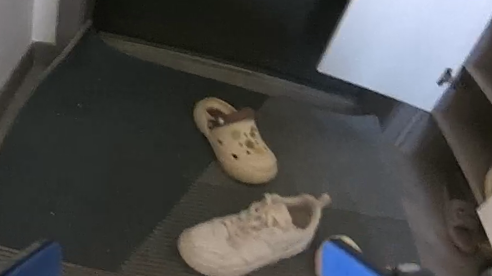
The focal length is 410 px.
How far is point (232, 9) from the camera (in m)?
1.110
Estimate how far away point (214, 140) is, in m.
0.922
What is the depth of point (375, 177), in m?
1.038
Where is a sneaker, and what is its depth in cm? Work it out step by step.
Location: (224, 248)
Edge pixels: (247, 208), (270, 264)
Apparent span = √((270 - 247)² + (264 - 208)²) = 61 px
Actual span ≈ 11.4 cm
Distance = focal length · actual span / apparent span = 410 · 11.4 / 61 = 76.6 cm
